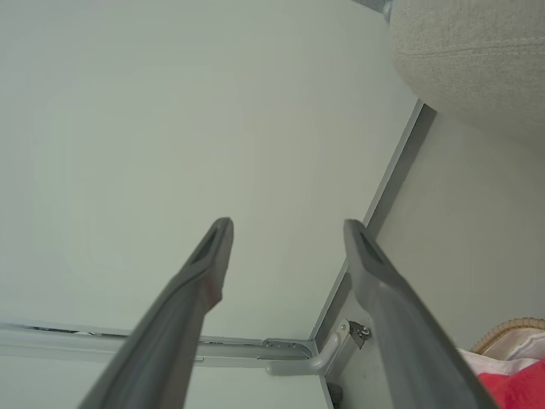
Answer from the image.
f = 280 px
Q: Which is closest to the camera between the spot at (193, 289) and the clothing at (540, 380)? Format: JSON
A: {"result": "spot at (193, 289)"}
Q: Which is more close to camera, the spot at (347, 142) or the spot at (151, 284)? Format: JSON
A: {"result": "spot at (347, 142)"}
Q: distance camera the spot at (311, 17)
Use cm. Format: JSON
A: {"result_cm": 55}
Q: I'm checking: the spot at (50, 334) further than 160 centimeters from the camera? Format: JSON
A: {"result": false}
